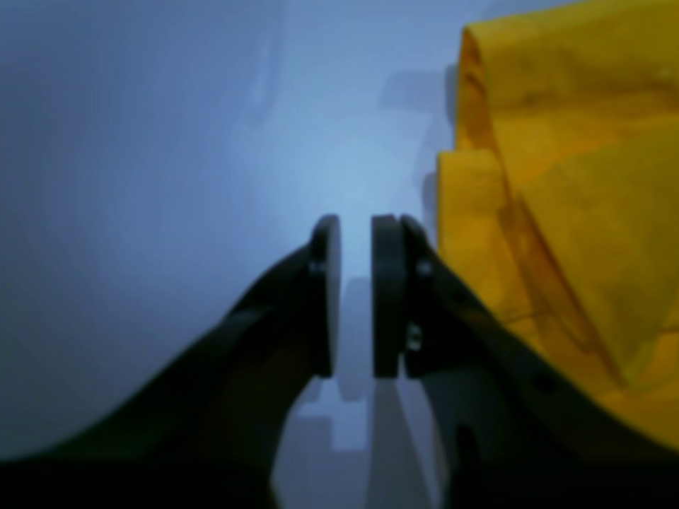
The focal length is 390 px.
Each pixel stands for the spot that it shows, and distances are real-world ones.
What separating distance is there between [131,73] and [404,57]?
15.0 cm

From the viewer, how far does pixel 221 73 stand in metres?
0.197

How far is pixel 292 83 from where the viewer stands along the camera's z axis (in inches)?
7.17

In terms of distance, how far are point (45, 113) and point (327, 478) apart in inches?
9.88

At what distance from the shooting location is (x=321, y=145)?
0.565ft

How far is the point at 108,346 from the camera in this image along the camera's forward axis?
0.193m

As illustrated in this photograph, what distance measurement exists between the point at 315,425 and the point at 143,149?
16.1 centimetres

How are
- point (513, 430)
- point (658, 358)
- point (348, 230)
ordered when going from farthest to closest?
point (348, 230)
point (658, 358)
point (513, 430)

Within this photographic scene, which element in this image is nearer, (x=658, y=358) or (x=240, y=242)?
(x=658, y=358)

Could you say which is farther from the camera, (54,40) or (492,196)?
(54,40)

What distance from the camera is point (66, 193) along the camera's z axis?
218 mm

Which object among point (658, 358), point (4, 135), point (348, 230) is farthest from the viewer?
point (4, 135)

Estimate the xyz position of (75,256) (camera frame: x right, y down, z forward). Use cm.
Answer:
(-13.7, 0.1, 20.9)

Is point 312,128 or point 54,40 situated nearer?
point 312,128

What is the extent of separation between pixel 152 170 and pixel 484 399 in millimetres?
193

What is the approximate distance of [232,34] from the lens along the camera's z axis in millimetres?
198

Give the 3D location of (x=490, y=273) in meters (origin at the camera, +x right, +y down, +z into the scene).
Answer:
(0.055, 0.007, 0.137)

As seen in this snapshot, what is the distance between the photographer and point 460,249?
0.138 meters

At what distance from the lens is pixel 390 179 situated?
160 mm

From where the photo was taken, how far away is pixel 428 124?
15.8 centimetres

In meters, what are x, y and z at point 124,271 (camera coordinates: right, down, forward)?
(-0.105, 0.009, 0.197)

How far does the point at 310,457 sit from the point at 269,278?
3.85 inches

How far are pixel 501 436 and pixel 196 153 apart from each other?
18.2 centimetres
